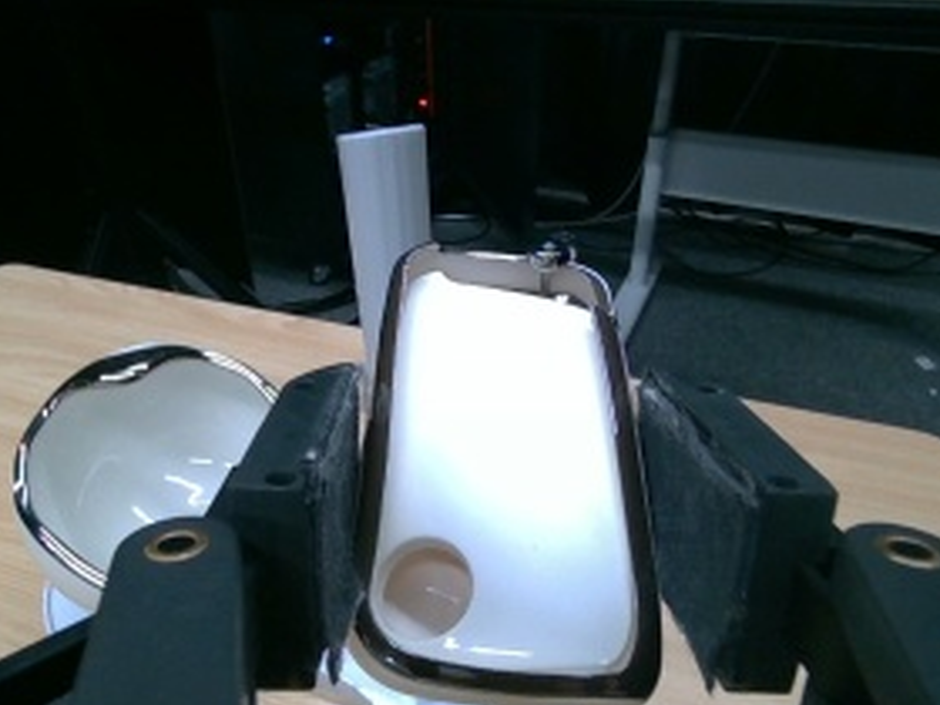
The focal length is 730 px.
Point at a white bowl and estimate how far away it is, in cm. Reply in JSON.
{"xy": [139, 431], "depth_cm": 37.2}
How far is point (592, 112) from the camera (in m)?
2.02
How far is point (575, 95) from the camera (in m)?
2.01
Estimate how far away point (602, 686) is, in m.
0.08
